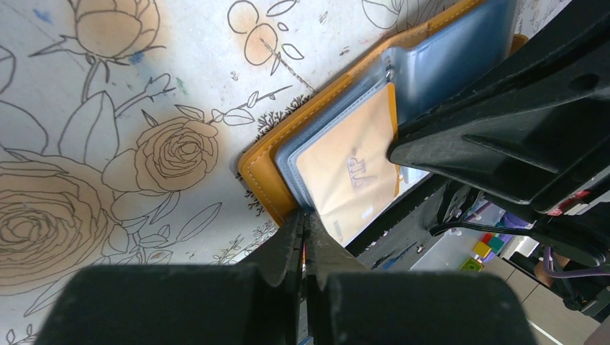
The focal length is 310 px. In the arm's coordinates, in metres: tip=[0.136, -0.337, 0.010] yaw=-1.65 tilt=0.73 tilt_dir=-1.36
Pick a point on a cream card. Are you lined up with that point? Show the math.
Cream card: at (352, 169)
Spot straight below the gripper: (296, 210)
Offset right in the image ≈ 0.023 m
Offset up in the image ≈ 0.021 m
Image right, in the arm's axes = (cos(yaw), sin(yaw)) = (cos(-1.65), sin(-1.65)) = (-0.079, -0.997)
Image up, in the arm's axes = (-sin(yaw), cos(yaw)) = (0.997, -0.079)
Move = offset right * image right + offset up * image up = 0.023 * (-0.079, -0.997) + 0.021 * (0.997, -0.079) = (0.019, -0.025) m
Goal = tip + move = (0.136, -0.337) + (0.019, -0.025) = (0.155, -0.362) m
Distance to move = sqrt(0.019^2 + (-0.025)^2) = 0.031 m
Lined up (within 0.02 m)? 0.031 >= 0.02, so no
